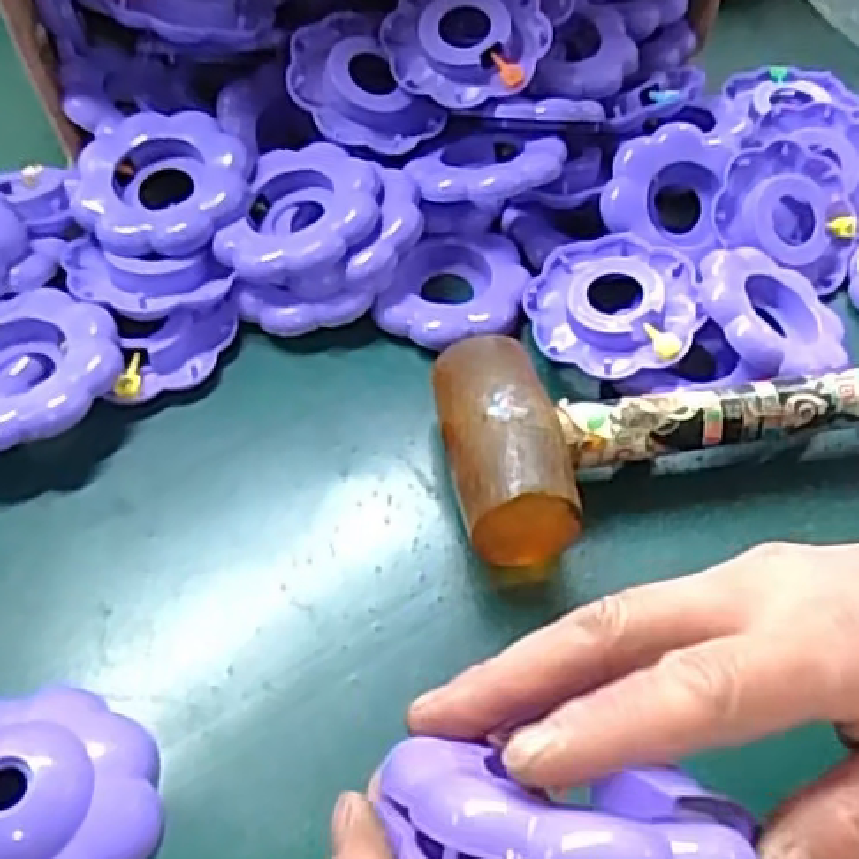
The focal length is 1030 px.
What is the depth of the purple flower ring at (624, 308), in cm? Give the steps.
Opposite edges: (525, 311), (703, 311)
Physical size ~ 8.7 cm
Size in the image = 703 - 525 = 178 px
Depth = focal length * physical size / size in the image = 1030 * 8.7 / 178 = 50.3 cm
